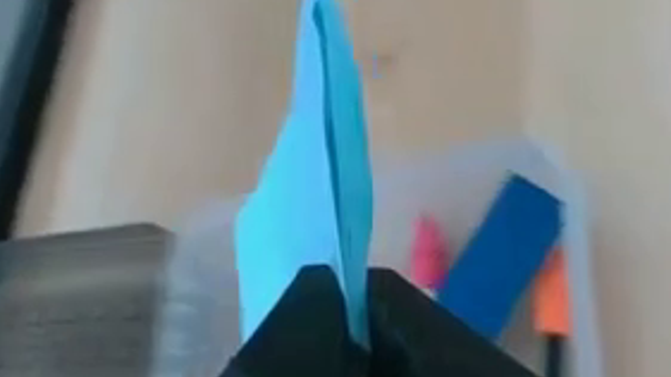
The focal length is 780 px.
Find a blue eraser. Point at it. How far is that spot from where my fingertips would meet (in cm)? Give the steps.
Where the fingertips would meet: pixel (355, 307), depth ≈ 11.0 cm
Blue eraser: pixel (497, 263), depth ≈ 21.0 cm
Ahead = object depth - fingertip depth = 21.0 - 11.0 = 10.0 cm
Right of the fingertips ≈ 4.8 cm
Down from the fingertips ≈ 0.6 cm
Total distance = sqrt(ahead^2 + right^2 + down^2) = sqrt(10.0^2 + 4.8^2 + 0.6^2) = 11.1 cm
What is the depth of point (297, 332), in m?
0.084
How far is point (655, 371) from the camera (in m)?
0.196
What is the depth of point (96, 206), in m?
0.353
